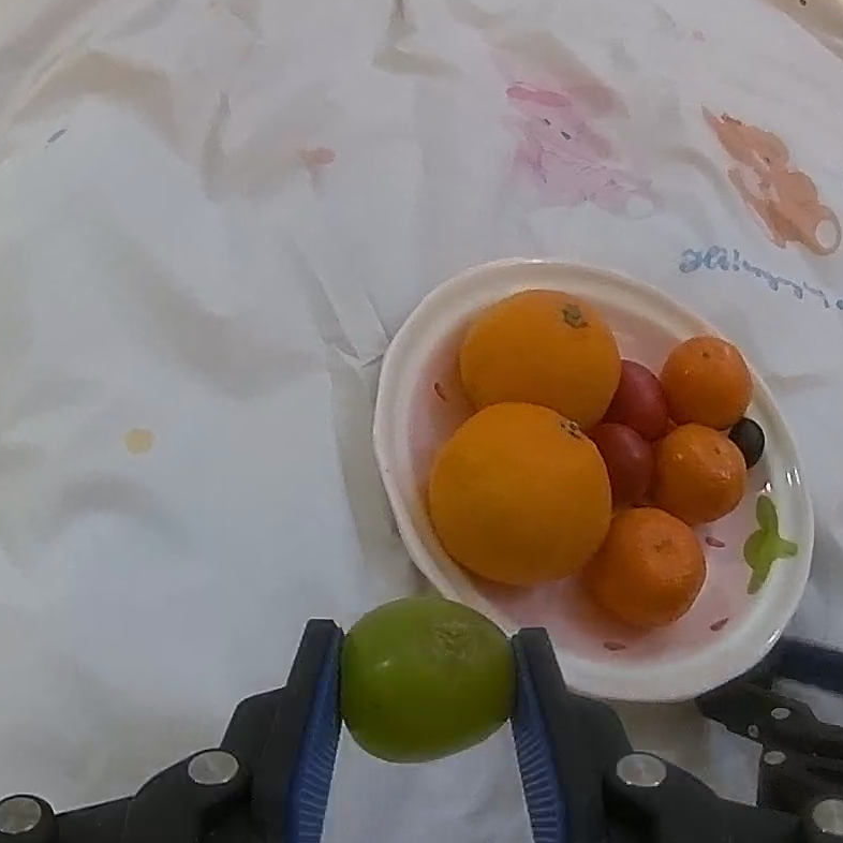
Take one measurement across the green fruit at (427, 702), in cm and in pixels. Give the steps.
Physical size ≈ 3.1 cm
Opposite edges: (427, 595), (427, 762)
Size in the image = 762 - 595 = 167 px
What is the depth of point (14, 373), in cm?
21.1
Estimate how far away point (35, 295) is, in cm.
22.3
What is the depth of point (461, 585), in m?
0.213
